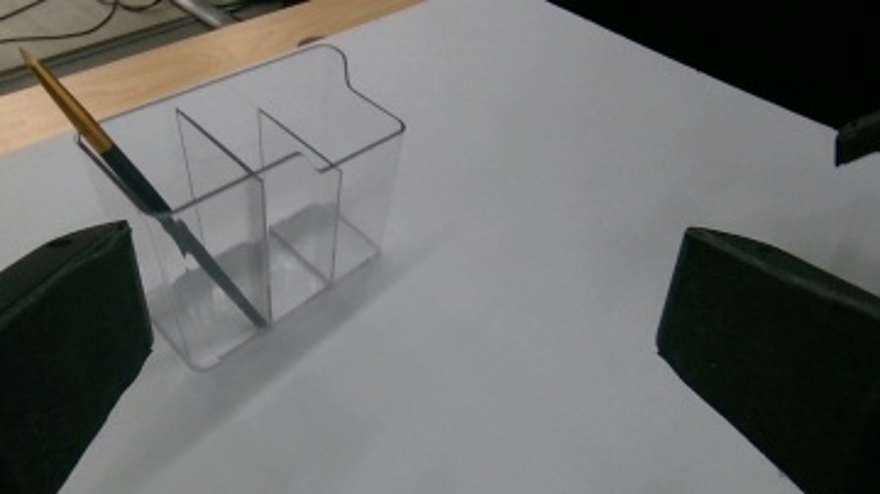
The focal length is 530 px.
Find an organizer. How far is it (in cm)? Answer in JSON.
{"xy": [284, 172], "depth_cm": 19.9}
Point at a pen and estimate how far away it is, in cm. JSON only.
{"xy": [121, 162], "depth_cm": 20.0}
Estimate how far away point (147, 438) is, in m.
0.23
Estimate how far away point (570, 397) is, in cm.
26.5
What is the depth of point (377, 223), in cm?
28.4
